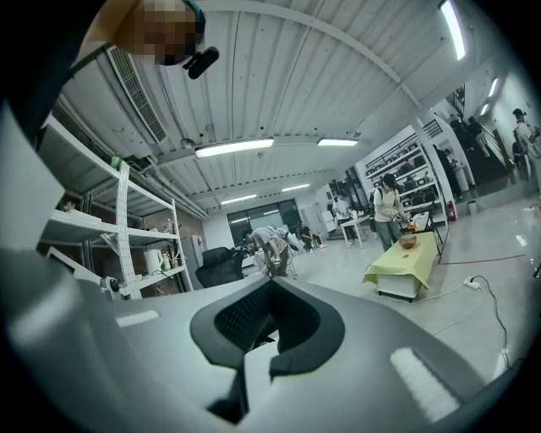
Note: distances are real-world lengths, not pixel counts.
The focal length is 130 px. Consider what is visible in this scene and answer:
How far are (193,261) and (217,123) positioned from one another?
2.451 m

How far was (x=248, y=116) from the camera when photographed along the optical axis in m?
1.632

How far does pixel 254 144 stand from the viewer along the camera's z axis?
1788 mm

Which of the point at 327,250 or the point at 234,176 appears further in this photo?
the point at 327,250

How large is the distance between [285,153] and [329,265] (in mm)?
2839

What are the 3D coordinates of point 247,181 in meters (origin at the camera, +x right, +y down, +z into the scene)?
(-0.769, -1.042, 3.798)

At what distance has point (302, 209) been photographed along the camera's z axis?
15.050ft

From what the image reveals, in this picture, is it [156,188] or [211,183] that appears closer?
[156,188]

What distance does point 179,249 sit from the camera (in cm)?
151.4

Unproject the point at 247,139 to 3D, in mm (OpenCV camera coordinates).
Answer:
(-370, -1113, 1707)

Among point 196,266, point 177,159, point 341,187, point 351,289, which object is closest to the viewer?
point 351,289

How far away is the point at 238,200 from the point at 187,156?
2.562 meters

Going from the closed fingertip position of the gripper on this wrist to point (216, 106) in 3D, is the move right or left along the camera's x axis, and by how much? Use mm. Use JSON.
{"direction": "left", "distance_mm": 723}

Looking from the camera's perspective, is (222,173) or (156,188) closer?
(156,188)

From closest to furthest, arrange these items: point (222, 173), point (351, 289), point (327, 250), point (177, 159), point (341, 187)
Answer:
1. point (351, 289)
2. point (177, 159)
3. point (222, 173)
4. point (327, 250)
5. point (341, 187)

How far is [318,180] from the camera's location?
14.925 feet

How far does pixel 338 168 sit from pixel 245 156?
144.98 inches

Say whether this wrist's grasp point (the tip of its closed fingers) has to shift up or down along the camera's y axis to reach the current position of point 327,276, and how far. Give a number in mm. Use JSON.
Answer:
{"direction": "down", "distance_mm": 1129}

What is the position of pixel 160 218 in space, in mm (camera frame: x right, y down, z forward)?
(-2324, 66, 2150)

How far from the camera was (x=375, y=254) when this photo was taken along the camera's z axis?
217.6cm

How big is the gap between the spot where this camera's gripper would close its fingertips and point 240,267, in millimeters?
1446

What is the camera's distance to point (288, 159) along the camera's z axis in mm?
3182

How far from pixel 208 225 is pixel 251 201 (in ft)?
5.983

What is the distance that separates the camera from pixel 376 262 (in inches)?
46.04

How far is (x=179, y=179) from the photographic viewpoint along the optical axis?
8.410 ft

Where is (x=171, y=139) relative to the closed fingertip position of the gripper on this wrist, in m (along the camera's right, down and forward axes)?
(-1.561, -1.236, 1.391)

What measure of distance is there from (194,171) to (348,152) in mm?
4292
